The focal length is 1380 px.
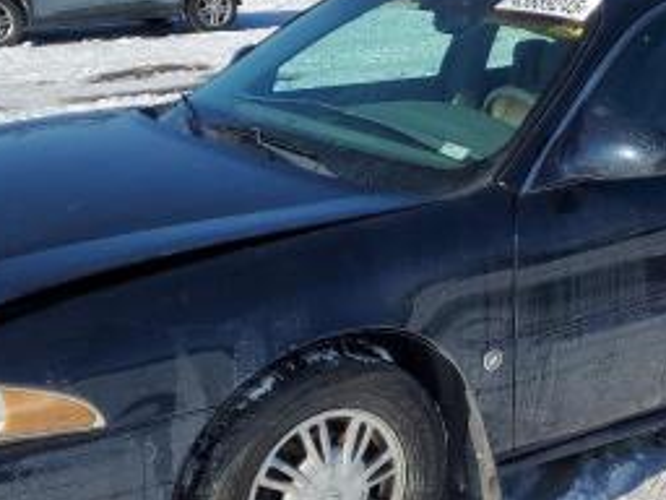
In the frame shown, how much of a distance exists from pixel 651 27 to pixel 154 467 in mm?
1901

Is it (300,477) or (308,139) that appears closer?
(300,477)

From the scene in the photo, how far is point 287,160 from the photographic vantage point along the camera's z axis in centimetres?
382

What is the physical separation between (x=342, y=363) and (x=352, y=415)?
0.47 feet

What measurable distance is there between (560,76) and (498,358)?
0.81m

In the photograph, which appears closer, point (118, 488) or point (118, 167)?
point (118, 488)

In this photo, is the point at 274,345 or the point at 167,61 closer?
the point at 274,345

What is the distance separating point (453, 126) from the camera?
3.83 m

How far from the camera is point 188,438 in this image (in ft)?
10.2

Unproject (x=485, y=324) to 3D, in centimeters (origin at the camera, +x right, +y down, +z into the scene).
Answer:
(38, 19, 344)

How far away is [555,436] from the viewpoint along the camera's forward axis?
370 cm

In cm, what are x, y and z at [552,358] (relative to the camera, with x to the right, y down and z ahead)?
(58, 28, 359)

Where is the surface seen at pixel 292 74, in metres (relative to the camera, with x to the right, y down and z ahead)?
(-0.12, -0.56, 4.44)

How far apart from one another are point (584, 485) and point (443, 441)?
838 millimetres

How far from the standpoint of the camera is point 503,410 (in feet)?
11.6

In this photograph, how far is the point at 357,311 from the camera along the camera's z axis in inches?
128

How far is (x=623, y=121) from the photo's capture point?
12.0 ft

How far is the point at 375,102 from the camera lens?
416cm

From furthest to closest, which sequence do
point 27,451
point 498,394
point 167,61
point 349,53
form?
point 167,61
point 349,53
point 498,394
point 27,451

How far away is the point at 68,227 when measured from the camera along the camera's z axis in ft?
11.0

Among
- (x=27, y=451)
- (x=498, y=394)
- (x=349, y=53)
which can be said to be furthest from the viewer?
(x=349, y=53)

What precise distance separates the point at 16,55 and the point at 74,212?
36.0ft

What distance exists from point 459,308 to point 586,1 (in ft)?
3.56
